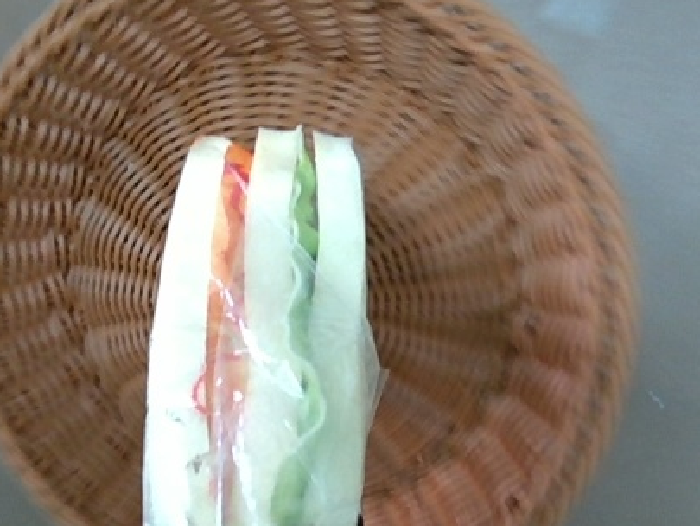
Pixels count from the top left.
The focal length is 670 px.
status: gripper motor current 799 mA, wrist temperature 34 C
Q1. Could you estimate how much farther the spot at pixel (657, 435) is from the camera than the spot at pixel (210, 388)? Answer in inches. Return JSON.
A1. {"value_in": 7.3}

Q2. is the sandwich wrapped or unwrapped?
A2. wrapped in clear plastic

Q3. Compared with the sandwich at (258, 397), is the spot at (490, 224) farther from the camera? Return JSON.
A3. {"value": true}

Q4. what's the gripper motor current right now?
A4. 799 mA

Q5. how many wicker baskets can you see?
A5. just one

Q6. What depth would a depth sensor at the camera report for the spot at pixel (623, 23)? Answer in inches. Return JSON.
A6. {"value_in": 11.3}

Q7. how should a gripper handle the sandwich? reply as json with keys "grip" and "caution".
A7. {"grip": "gentle, across the outer bread slices", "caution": "don't squeeze hard or the soft bread will squash"}

